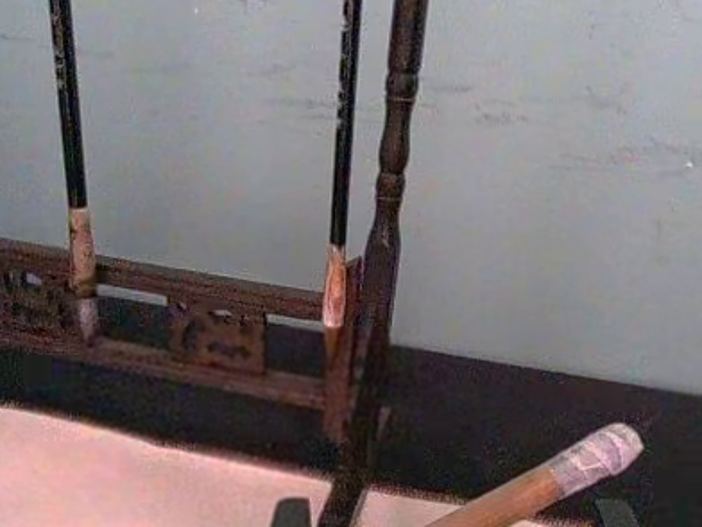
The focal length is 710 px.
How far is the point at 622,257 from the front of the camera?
44.6 cm

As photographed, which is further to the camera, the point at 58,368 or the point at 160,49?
the point at 160,49

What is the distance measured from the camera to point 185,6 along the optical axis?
46.2 centimetres

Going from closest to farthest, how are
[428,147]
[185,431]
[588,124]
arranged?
[185,431]
[588,124]
[428,147]

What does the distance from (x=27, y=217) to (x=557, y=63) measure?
15.72 inches

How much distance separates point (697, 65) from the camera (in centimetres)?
39.3

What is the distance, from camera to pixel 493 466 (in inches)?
15.07

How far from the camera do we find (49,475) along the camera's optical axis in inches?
14.35

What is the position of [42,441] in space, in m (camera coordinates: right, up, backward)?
(-0.163, -0.095, -0.386)

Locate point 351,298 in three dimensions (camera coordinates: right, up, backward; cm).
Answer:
(0.1, -1.6, -31.1)

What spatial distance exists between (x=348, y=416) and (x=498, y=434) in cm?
14.4

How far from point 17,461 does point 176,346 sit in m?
0.107

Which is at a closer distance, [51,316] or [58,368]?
[51,316]

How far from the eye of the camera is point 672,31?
390mm

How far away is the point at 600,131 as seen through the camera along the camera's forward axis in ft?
1.383

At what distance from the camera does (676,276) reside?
0.441 metres

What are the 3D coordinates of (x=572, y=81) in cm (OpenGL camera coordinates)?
(13.2, 10.9, -41.5)

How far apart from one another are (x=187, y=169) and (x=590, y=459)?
0.361 meters

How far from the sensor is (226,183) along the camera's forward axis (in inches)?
19.74

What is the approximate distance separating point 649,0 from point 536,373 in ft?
0.795

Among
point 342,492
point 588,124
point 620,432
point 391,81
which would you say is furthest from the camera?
point 588,124

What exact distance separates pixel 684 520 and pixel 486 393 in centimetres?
14.3

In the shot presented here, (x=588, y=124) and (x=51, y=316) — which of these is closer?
(x=51, y=316)
